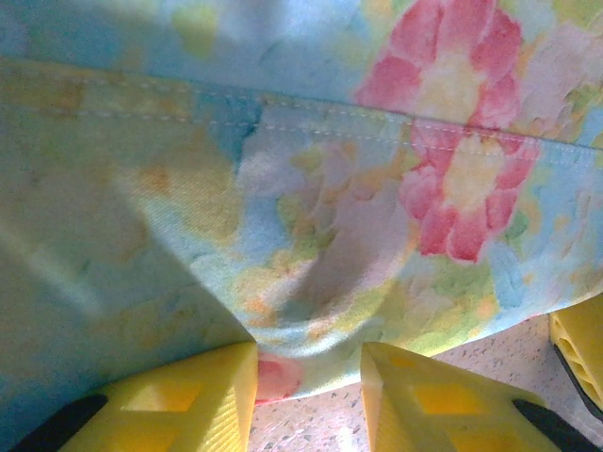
- Can you measure point x=588, y=115 to the skirt at x=311, y=189, in inches? A rough figure will do. Number only.
= 3
- Can you measure point x=365, y=190 to point x=49, y=139, in inches? A rough figure will do. Number only.
= 2
- Can you measure point x=486, y=31 to point x=479, y=241, in inches? A rough figure will do. Number only.
= 2
- Can you measure point x=260, y=341 to point x=153, y=365, in inches? A rough figure will do. Number only.
= 1
- Need the farther of point x=49, y=139 and the skirt at x=311, y=189 from the camera.
= skirt at x=311, y=189
